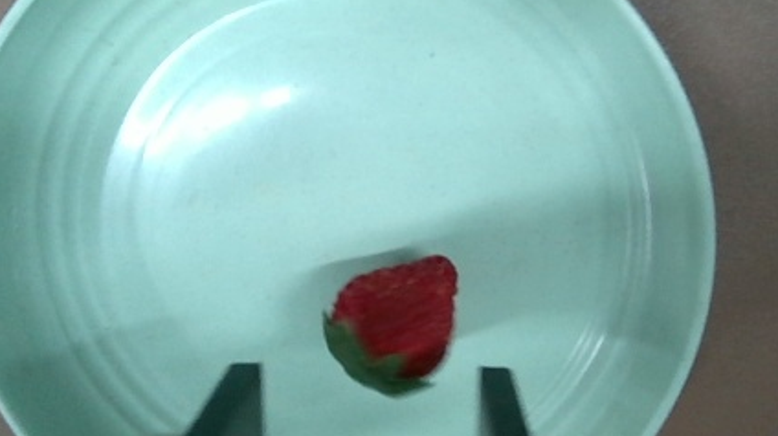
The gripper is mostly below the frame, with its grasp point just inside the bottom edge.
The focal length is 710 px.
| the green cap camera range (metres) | 0.171 |
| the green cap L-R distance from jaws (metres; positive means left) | 0.002 |
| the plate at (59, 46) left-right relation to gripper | left |
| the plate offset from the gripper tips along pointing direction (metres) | 0.027 |
